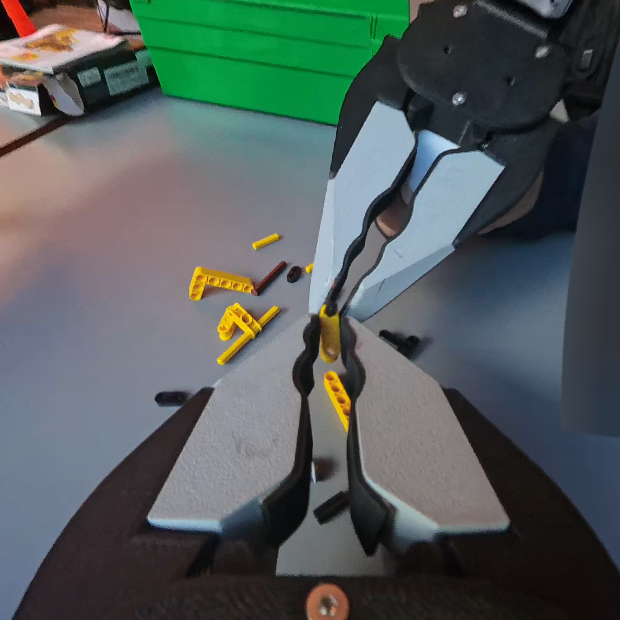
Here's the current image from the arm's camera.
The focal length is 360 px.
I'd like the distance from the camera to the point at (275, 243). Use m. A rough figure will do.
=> 0.31
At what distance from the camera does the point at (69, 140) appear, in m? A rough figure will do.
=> 0.43
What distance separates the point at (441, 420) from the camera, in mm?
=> 81
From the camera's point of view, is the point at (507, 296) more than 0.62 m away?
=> no
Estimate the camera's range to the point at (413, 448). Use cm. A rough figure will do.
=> 7
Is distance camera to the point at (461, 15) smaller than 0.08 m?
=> no
